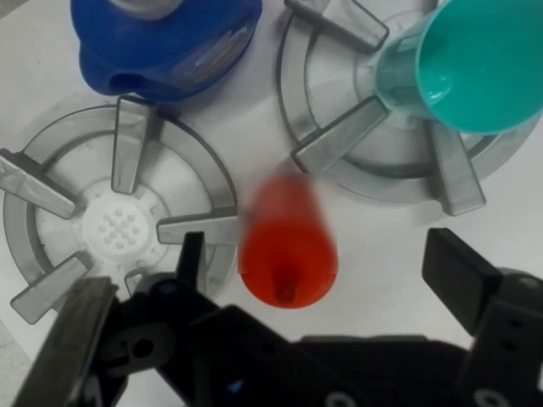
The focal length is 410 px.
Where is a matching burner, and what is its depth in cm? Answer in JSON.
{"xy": [132, 150], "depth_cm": 20.5}
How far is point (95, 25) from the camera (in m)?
0.12
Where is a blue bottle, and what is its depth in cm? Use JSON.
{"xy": [163, 51], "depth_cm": 12.3}
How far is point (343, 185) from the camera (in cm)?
21.4
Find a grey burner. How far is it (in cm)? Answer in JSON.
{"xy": [341, 135], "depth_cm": 19.6}
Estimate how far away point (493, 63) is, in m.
0.15
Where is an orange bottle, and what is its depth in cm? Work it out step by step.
Pixel: (288, 249)
Opposite edges: (239, 262), (326, 226)
Size in pixels = √((326 − 239)² + (262 − 226)²) = 94 px
True size ≈ 3.2 cm
Distance from the camera = focal length × true size / size in pixels = 410 × 3.2 / 94 = 14.0 cm
